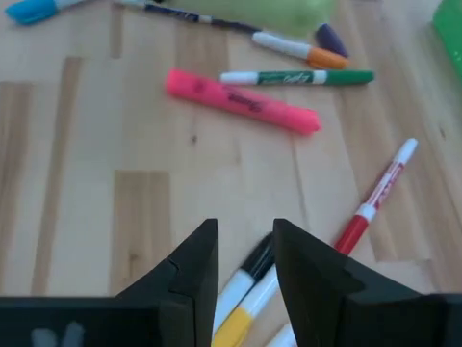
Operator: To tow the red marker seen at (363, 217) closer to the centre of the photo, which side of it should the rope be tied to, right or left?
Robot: left
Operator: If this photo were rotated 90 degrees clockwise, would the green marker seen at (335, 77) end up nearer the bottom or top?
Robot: bottom
